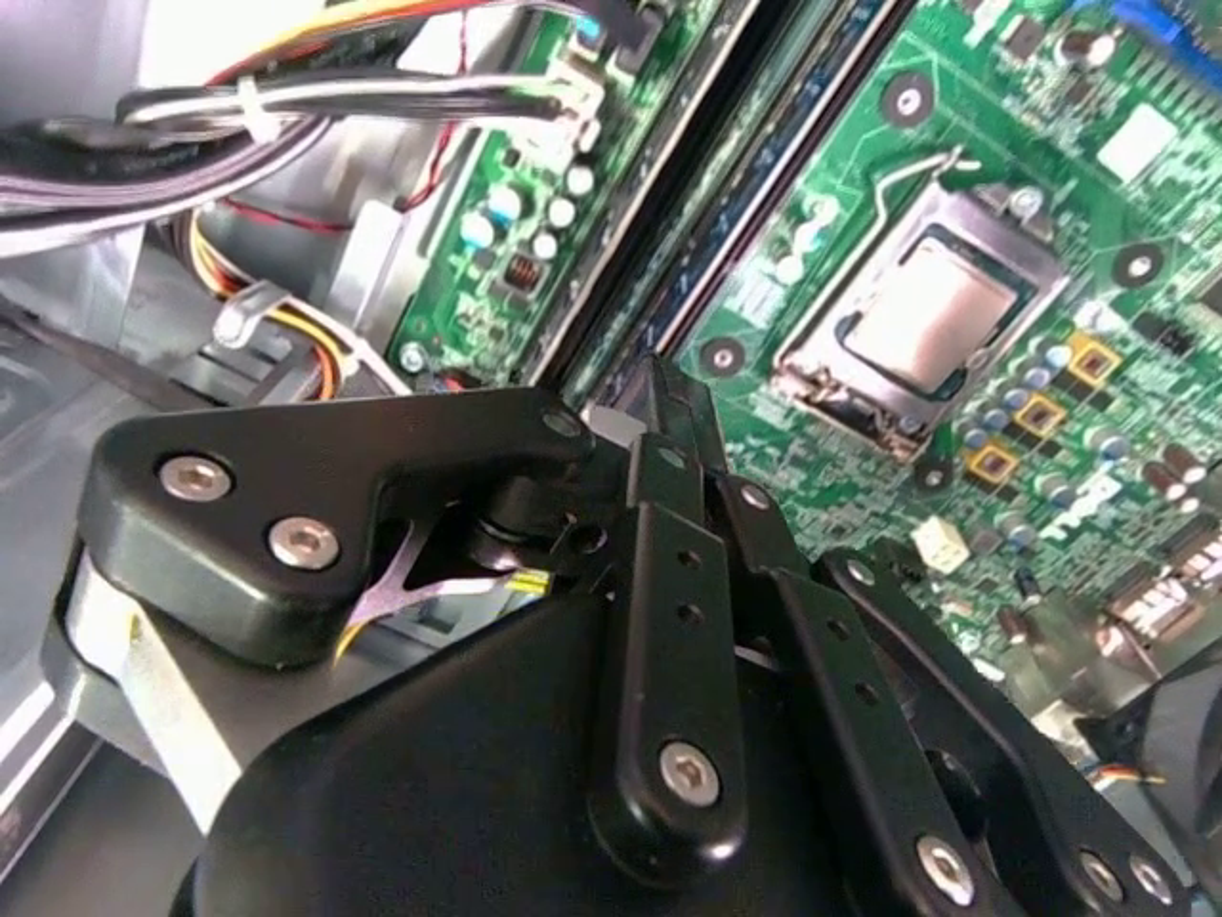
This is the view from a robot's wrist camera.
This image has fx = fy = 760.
### Distance of the CPU socket at [902, 339] from the lens?
19.6 centimetres

### Find the true width of the CPU socket at [902, 339].
6.7 centimetres

